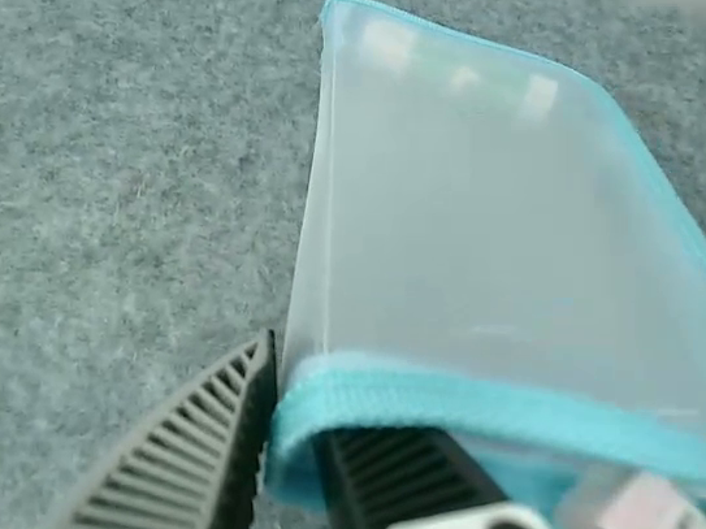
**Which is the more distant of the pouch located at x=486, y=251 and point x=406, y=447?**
pouch located at x=486, y=251

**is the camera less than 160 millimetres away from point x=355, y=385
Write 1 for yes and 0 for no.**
1

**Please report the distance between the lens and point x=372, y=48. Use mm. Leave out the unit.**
234

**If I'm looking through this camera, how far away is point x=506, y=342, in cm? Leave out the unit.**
18.2

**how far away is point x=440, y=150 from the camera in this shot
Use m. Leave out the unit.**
0.216

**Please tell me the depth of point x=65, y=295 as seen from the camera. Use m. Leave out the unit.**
0.169

